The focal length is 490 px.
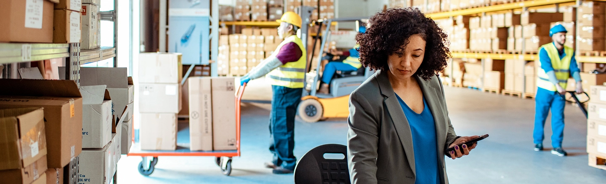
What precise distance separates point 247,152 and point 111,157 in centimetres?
331

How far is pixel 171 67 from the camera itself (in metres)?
4.64

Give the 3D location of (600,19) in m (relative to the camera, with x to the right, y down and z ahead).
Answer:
(5.42, -1.32, 8.95)

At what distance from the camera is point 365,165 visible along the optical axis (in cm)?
177

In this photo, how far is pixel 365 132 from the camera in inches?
70.3

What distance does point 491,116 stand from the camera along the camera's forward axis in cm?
873

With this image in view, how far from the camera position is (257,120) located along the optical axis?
838cm

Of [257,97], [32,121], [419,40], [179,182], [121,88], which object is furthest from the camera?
[257,97]

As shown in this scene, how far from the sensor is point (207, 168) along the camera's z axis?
5047 mm

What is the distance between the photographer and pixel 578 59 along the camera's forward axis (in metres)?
9.48

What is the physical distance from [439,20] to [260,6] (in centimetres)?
622

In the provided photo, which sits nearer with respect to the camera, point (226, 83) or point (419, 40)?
point (419, 40)

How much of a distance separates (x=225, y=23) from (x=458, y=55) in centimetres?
818

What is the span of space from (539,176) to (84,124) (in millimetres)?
4320

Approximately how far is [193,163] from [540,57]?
423cm

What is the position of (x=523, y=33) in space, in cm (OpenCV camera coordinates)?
(504, -133, 1124)

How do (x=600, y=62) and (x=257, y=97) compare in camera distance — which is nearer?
(x=600, y=62)

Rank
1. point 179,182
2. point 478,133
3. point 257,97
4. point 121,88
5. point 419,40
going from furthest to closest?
1. point 257,97
2. point 478,133
3. point 179,182
4. point 121,88
5. point 419,40

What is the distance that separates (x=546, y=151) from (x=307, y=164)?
15.9ft

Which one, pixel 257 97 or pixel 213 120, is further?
pixel 257 97

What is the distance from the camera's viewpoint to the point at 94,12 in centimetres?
244

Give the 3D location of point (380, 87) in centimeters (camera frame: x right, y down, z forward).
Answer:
(30, -2, 187)

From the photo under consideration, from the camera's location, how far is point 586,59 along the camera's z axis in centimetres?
930
